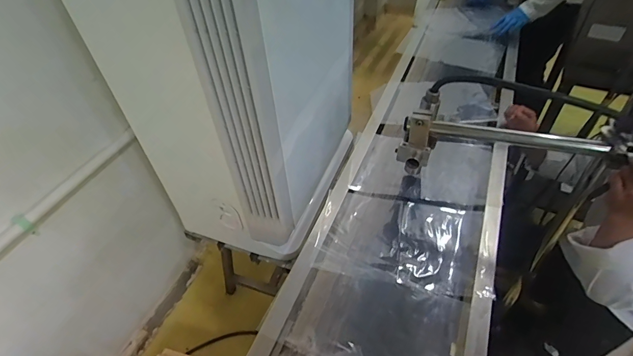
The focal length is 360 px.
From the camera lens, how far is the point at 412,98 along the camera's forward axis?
1413mm

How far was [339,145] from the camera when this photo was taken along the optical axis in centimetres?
128.5

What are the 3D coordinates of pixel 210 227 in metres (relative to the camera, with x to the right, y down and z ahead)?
(-0.315, 0.148, 1.064)

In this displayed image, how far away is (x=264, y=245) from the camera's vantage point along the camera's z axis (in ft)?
3.391

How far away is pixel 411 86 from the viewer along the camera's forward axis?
1368 millimetres

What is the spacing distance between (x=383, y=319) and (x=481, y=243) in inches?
12.55

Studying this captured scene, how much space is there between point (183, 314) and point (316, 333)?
1.033m

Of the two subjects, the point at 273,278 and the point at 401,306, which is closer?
the point at 401,306

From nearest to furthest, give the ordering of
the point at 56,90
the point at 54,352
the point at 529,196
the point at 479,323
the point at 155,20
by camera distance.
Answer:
the point at 155,20 < the point at 479,323 < the point at 56,90 < the point at 54,352 < the point at 529,196

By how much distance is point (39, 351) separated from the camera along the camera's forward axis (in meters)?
1.082

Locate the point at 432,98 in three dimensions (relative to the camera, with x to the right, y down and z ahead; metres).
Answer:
(0.270, -0.185, 0.832)

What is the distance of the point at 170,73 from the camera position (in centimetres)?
66.5

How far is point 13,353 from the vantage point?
39.33 inches

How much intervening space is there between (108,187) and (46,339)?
493mm

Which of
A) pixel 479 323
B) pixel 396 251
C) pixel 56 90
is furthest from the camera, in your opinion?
pixel 56 90

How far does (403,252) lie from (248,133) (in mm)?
454

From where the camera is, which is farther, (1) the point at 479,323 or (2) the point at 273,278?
(2) the point at 273,278

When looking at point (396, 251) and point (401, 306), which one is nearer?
point (401, 306)

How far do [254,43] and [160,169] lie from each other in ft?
1.663

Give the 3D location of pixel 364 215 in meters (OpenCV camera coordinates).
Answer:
(0.122, 0.098, 0.921)

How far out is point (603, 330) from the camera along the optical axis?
99.8 centimetres

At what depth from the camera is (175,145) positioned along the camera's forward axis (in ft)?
2.730

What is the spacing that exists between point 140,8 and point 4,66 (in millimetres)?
508
